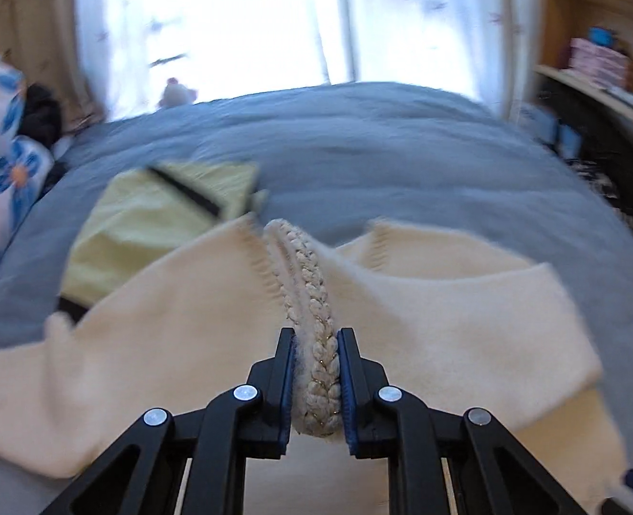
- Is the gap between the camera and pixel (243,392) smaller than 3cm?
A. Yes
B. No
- B. No
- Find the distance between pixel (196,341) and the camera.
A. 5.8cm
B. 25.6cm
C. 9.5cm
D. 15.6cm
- B. 25.6cm
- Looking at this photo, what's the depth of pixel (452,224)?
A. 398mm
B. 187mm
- A. 398mm
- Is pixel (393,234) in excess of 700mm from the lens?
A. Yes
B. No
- B. No
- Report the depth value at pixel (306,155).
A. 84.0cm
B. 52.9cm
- B. 52.9cm
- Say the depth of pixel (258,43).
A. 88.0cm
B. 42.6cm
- A. 88.0cm
